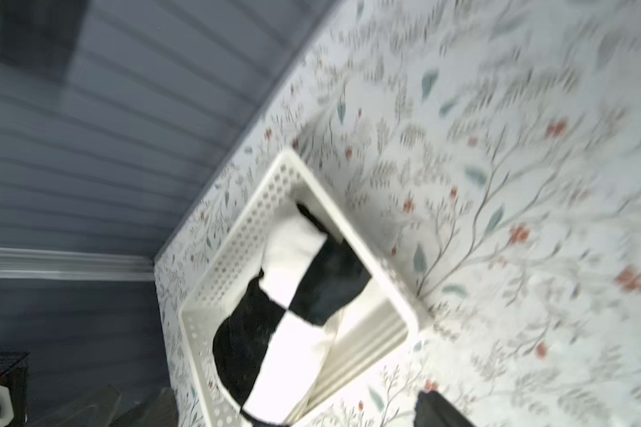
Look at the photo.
Give me the longest visible dimension of the cloth at pixel (274, 339). Answer in cm. Use a full sentence.
The true length of the cloth at pixel (274, 339), not its pixel size, is 22.5 cm.

Can you tell whether the cloth at pixel (274, 339) is broader than 20 cm? Yes or no?
no

How far is the white basket at pixel (388, 328) away from the cloth at pixel (274, 339)? Answer in cm. Use a full sentence.
The Euclidean distance from the white basket at pixel (388, 328) to the cloth at pixel (274, 339) measures 13.7 cm.

